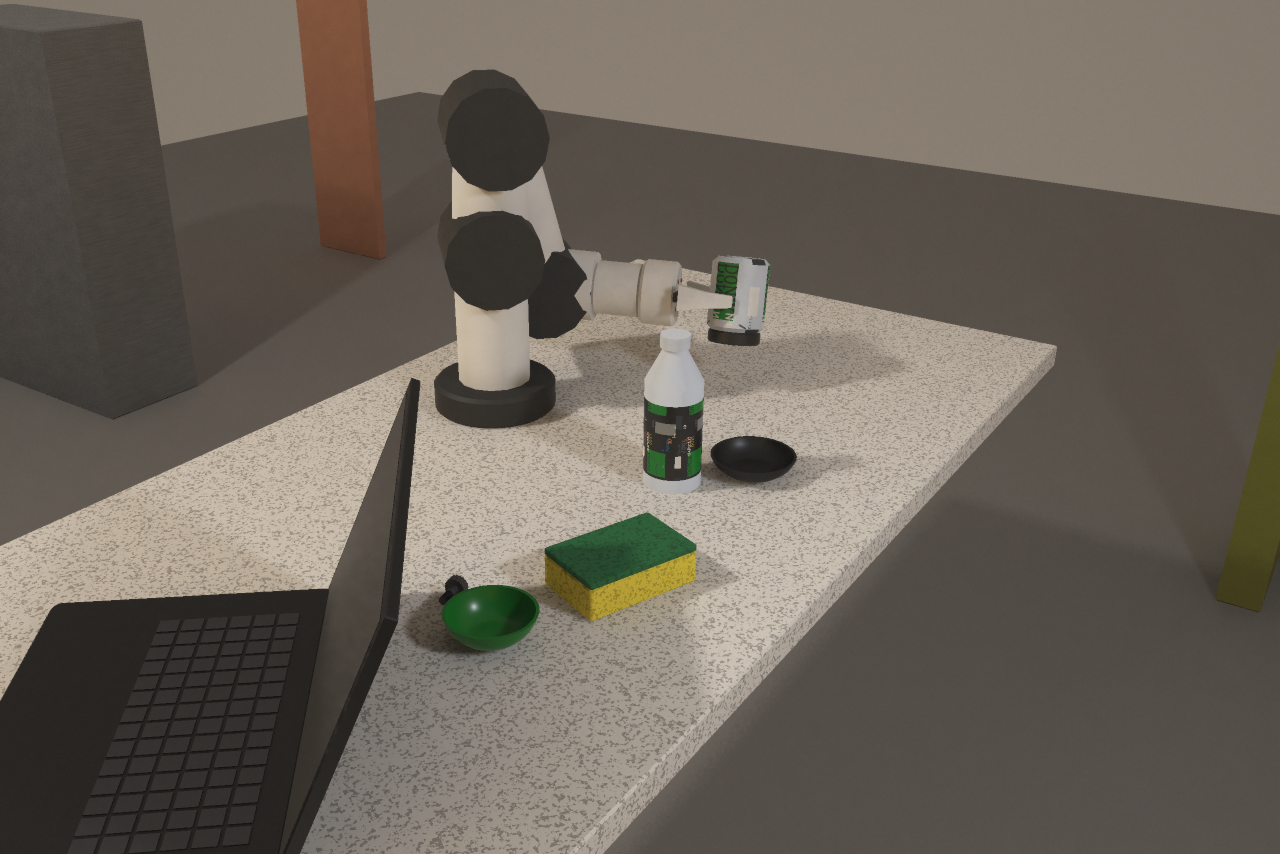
How much more distant than the laptop at x=203, y=701 is the jar at x=745, y=302? Report lengths in inches. Number only.

20

Say the depth of the bolt at x=453, y=588. Report lengths in inches. Number only.

41

Of the bowl at x=753, y=458 and the spot at pixel x=483, y=568, which one is farther from the camera?

bowl at x=753, y=458

Quick one: the spot at pixel x=31, y=813 or the spot at pixel x=633, y=571, which is farther out from the camera?

spot at pixel x=633, y=571

